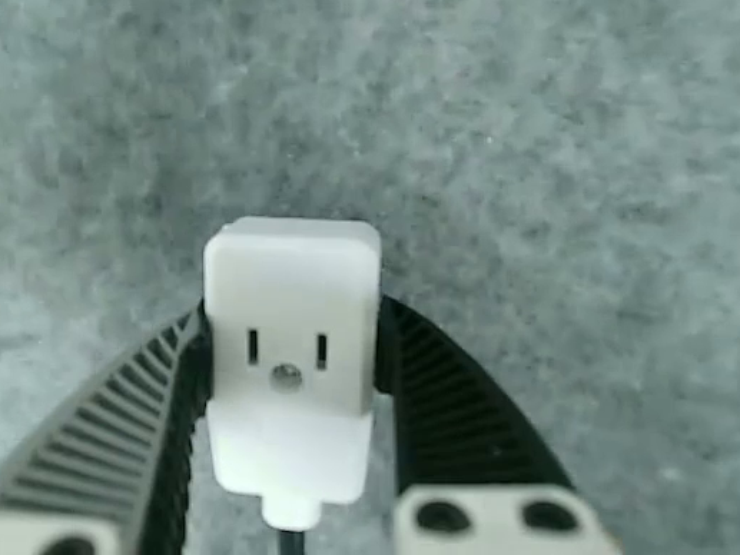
[request] narrower than 1.6cm, the white outlet socket at pixel (291, 283)? (Y/N)
[reply] N.
[request] how long the white outlet socket at pixel (291, 283) is? Use a full sentence.
[reply] End to end, the white outlet socket at pixel (291, 283) spans about 6.0cm.
[request] What is the distance between the camera and the white outlet socket at pixel (291, 283)? Use a full sentence.
[reply] The white outlet socket at pixel (291, 283) has a depth from the camera of 11.2cm.
